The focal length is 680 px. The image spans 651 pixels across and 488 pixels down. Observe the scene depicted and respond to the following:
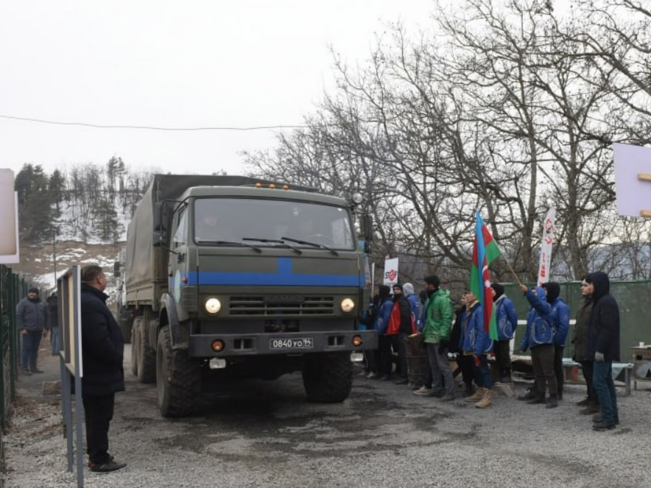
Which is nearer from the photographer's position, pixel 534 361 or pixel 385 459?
pixel 385 459

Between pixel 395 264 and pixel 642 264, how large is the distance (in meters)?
11.5

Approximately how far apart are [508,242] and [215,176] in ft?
35.7

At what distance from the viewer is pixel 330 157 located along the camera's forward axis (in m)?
21.8

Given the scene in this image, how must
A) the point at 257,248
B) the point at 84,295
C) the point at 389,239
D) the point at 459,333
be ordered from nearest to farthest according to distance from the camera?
the point at 84,295, the point at 257,248, the point at 459,333, the point at 389,239

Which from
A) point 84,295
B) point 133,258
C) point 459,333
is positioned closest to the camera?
point 84,295

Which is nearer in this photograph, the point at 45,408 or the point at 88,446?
the point at 88,446

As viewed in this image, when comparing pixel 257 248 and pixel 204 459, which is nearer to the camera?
pixel 204 459

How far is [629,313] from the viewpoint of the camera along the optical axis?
43.0 feet

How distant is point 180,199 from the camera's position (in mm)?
8665

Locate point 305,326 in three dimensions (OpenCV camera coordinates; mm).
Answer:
(-240, 993, 8217)

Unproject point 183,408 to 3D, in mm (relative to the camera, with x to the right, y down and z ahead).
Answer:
(-1674, 1955, 8180)

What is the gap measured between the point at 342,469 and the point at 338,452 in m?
0.68

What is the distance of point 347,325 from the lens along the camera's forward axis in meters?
8.44

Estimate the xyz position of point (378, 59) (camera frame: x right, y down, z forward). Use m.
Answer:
(1.48, -5.08, 18.71)

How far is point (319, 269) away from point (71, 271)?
10.8ft

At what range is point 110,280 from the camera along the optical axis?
268ft

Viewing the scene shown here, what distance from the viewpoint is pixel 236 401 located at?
32.7ft

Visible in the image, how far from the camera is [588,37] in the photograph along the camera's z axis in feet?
46.6

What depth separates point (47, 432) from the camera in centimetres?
805

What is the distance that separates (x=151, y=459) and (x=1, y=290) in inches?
119

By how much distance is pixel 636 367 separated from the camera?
10.8m

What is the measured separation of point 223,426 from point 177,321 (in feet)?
4.41
